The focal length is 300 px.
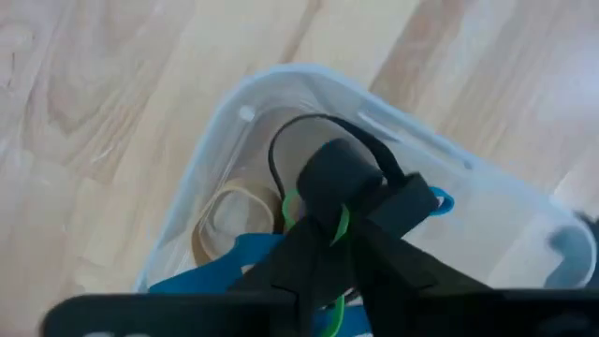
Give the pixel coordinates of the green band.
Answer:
(342, 223)

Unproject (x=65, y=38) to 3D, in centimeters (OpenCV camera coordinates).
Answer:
(-10.5, -5.9, 13.4)

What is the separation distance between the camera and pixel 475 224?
0.188m

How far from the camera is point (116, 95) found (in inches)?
5.61

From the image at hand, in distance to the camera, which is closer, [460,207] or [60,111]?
[60,111]

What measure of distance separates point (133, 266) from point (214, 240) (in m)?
0.047

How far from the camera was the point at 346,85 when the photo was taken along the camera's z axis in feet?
0.510

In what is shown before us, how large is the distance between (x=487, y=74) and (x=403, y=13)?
0.190 ft

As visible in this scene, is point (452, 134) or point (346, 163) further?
point (452, 134)

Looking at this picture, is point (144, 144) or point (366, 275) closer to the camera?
point (366, 275)

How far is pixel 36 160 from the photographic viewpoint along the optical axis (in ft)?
0.477

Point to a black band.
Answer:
[314, 119]

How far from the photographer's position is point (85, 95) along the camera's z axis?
0.462 feet

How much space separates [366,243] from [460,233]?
5.27 inches

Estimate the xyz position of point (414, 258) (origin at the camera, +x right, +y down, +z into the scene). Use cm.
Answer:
(2.6, 2.0, 7.1)

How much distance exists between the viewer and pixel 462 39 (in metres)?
0.157

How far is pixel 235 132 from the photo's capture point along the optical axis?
15.4 centimetres

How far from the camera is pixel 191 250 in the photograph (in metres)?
0.168

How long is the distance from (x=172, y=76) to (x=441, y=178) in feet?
0.507
